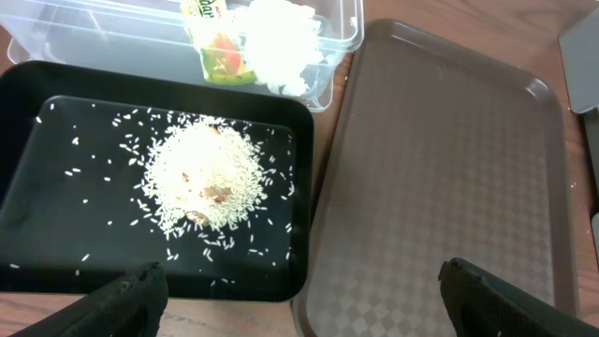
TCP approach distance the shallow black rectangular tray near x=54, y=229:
5.4 in
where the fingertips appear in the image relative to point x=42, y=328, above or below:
Above
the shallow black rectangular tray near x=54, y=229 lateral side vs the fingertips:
Left
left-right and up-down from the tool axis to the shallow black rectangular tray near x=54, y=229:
8.3 in to the left, 3.4 in down
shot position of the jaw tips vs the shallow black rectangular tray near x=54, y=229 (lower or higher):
Lower
